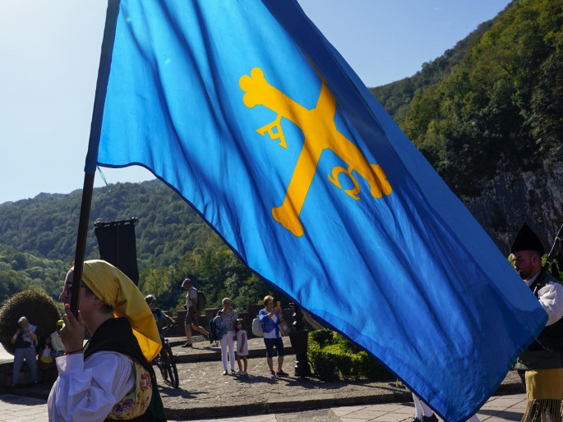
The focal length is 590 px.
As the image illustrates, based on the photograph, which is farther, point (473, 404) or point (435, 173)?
point (435, 173)

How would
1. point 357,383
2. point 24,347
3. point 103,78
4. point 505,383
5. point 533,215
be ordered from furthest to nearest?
point 533,215
point 24,347
point 357,383
point 505,383
point 103,78

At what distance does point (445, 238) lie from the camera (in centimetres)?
290

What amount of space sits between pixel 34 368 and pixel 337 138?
41.4ft

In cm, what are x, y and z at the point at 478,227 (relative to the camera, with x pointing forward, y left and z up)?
(303, -101, -9)

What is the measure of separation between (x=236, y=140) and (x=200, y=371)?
11.5 m

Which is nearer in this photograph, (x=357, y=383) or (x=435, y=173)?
(x=435, y=173)

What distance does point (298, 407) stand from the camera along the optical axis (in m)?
8.93

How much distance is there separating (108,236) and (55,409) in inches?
294

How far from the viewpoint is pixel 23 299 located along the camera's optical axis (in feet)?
49.1

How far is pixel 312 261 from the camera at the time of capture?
3.10m

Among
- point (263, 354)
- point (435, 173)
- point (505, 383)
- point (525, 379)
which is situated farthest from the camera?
point (263, 354)

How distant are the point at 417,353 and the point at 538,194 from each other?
6702 cm

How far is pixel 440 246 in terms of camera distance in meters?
2.91

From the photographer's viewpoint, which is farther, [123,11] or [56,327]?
[56,327]

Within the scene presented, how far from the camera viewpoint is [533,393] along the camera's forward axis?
14.7 feet

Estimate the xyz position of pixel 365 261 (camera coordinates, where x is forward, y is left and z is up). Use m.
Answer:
(3.04, -0.43, -0.26)

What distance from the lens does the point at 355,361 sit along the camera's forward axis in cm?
1104

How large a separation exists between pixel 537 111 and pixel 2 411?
61.0 meters

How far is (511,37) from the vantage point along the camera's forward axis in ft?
240

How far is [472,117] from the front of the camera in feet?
236

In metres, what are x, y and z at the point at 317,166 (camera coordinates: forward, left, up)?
(3.20, -0.20, 0.24)

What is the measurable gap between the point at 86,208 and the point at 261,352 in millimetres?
14924
